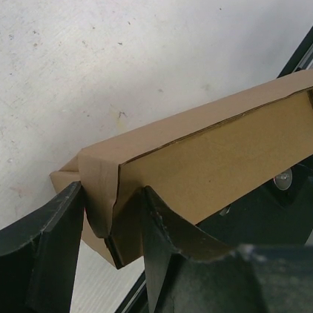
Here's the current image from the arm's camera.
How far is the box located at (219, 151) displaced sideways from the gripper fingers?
6.1 centimeters right

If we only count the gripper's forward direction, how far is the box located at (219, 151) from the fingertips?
2.8 centimeters

